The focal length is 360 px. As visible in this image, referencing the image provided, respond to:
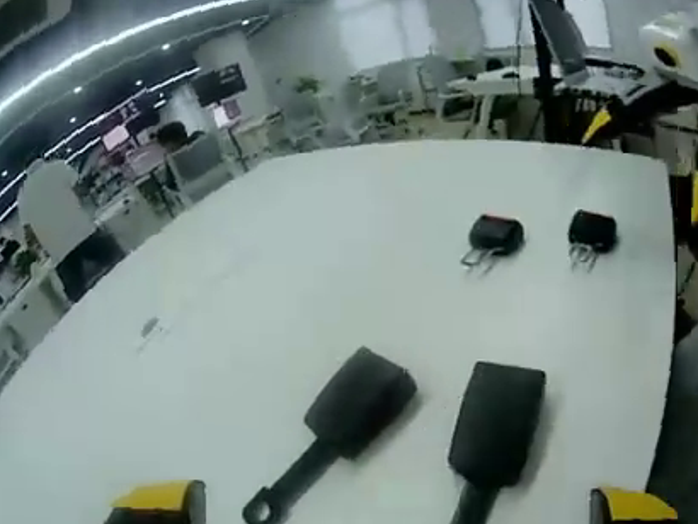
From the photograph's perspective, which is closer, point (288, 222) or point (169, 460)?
point (169, 460)

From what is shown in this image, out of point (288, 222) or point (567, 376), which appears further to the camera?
point (288, 222)

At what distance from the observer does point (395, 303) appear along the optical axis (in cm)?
31.8

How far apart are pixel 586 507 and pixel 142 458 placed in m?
0.38

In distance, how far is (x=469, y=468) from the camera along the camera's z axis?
0.18 metres

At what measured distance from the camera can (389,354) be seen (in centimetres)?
27.9

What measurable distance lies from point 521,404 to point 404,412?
0.09 meters

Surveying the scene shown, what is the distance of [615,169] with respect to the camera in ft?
1.15

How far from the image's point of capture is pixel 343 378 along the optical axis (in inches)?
9.74

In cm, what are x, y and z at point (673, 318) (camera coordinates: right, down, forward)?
(25.0, 3.5, 19.4)

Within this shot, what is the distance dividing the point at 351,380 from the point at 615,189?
0.35m

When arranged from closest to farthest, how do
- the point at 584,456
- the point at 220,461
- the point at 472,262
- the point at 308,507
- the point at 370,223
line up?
the point at 584,456
the point at 308,507
the point at 220,461
the point at 472,262
the point at 370,223

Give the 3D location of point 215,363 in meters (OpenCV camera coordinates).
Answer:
(-0.139, 0.099, 0.342)

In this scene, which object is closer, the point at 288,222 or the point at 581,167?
the point at 581,167

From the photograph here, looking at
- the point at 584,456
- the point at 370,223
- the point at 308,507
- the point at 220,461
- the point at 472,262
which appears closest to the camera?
the point at 584,456

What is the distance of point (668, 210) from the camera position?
10.73 inches

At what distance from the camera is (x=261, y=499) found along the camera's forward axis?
0.698 feet

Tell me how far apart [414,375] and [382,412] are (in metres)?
0.04

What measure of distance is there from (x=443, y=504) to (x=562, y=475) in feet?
0.25

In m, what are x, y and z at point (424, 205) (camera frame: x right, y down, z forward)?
(0.088, -0.069, 0.419)

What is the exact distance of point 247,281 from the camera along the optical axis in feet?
1.42

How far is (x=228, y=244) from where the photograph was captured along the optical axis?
0.54 metres

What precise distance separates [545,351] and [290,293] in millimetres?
260
